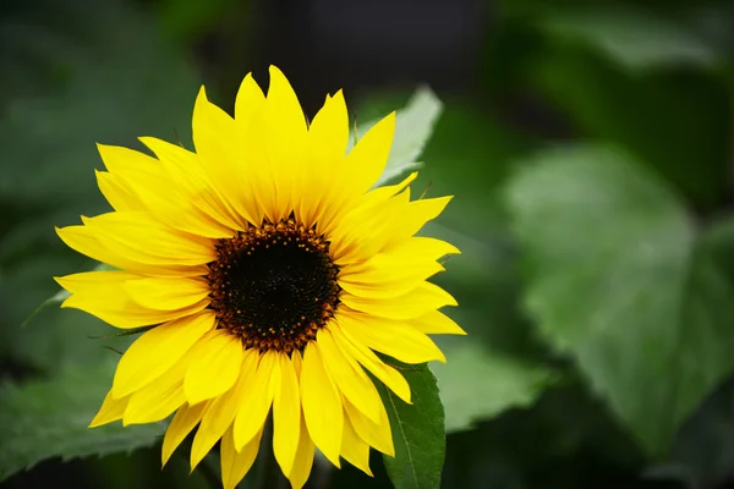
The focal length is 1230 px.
Has the green leaf @ (491, 386) got more than 100 cm of space between it and the camera?
nope
Has the flower disc florets @ (274, 285) got more than 20 cm of space between it and the camera?
yep
Has the bright yellow ray petal @ (283, 141) got more than 90 cm of space between it and the camera?
nope
